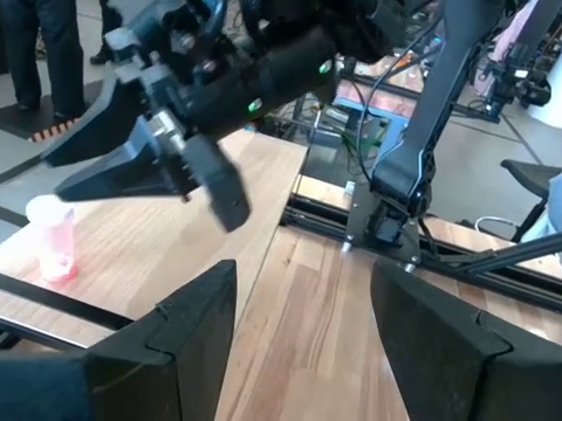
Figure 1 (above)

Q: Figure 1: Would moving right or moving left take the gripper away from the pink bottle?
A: right
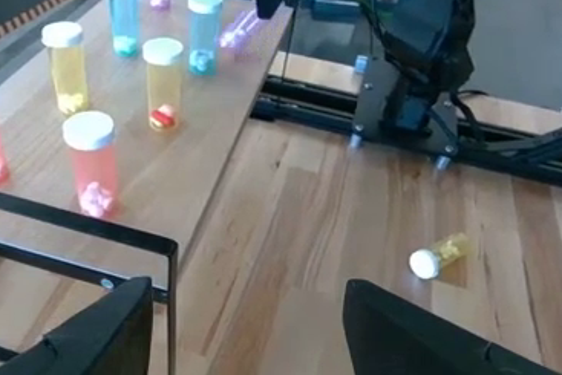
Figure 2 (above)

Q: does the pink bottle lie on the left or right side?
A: left
